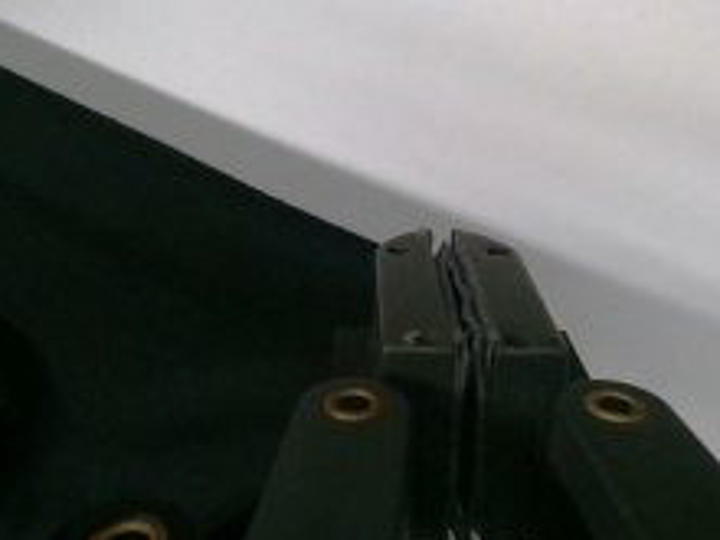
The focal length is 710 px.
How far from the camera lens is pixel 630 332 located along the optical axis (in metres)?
0.203

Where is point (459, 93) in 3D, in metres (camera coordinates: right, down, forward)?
(0.035, -0.063, 0.248)

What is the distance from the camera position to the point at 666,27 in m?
0.237

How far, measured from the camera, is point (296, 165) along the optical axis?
0.255 metres

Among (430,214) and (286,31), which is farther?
(286,31)

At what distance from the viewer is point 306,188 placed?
0.819ft

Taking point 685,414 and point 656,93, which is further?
point 656,93

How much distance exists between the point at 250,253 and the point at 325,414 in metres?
0.143

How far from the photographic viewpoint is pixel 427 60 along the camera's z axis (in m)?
0.257

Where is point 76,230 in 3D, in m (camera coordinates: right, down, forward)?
(-0.092, -0.013, 0.231)

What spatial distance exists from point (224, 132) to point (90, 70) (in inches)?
3.10

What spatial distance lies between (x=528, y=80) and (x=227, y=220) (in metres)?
0.114

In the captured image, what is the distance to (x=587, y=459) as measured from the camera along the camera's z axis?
0.064 m

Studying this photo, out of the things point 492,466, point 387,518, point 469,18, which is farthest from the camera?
point 469,18

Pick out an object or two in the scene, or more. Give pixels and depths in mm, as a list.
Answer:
- shirt (1, 270): 237 mm

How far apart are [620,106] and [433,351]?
180 millimetres

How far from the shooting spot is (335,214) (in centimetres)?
24.3

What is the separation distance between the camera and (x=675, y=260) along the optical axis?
0.679ft
